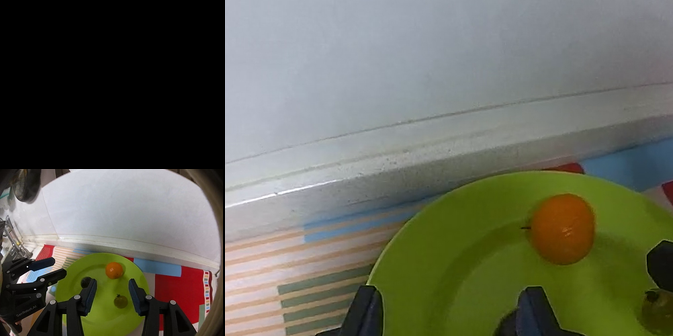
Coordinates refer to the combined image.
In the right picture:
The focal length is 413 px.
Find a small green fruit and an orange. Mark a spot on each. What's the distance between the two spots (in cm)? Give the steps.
Small green fruit: pixel (663, 315), depth ~ 19.2 cm
Orange: pixel (564, 228), depth ~ 21.8 cm
Gap in the image plane ~ 6.9 cm
Depth gap = 21.8 - 19.2 = 2.6 cm
Total distance = sqrt(gap in the image plane**2 + depth gap**2) = sqrt(6.9**2 + 2.6**2) = 7.4 cm
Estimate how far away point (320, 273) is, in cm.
22.7
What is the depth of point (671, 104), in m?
0.29
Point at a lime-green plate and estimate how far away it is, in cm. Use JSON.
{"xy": [449, 268], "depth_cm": 22.5}
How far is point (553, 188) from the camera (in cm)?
26.1
